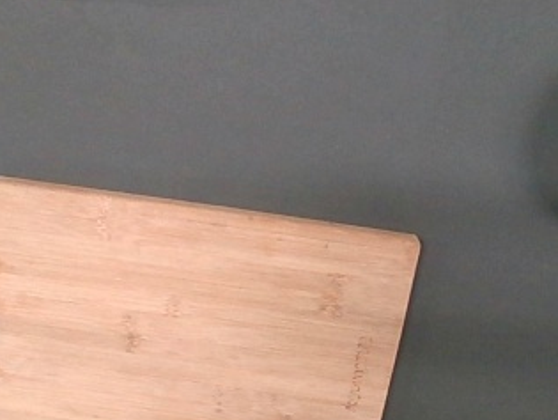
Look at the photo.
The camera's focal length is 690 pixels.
Find the board. Give the pixel, then the depth in centimeters.
=> (192, 341), 54.6 centimetres
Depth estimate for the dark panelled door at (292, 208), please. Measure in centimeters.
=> I can't see the dark panelled door here.
